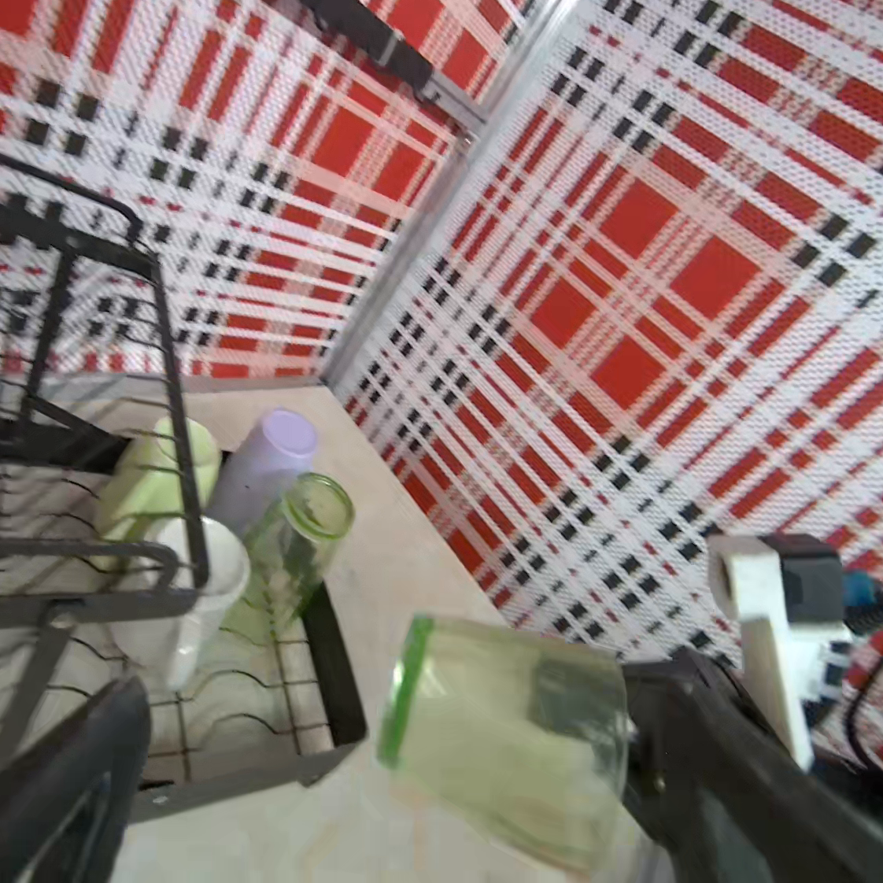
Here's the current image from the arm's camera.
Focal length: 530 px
[request] If the gripper swept sideways toward the lilac tumbler at x=275, y=455, which of its sides, right or left, would the gripper reach last, as seen from the camera?
a) left
b) right
[reply] a
[request] If you read the image row by row starting at the top edge, which of the white mug at x=165, y=644 or the lilac tumbler at x=275, y=455 comes up first?
a) the white mug
b) the lilac tumbler
[reply] b
[request] Would the lilac tumbler at x=275, y=455 have to move leftward in the picture to reach its centre?
a) yes
b) no
[reply] b
[request] If the image were displayed upside down on a monitor, which of the white mug at x=165, y=644 or the lilac tumbler at x=275, y=455 would a viewer see further up the screen?
a) the lilac tumbler
b) the white mug
[reply] b
[request] After spinning the image half a turn, is the white mug at x=165, y=644 on the right-hand side?
a) no
b) yes
[reply] b
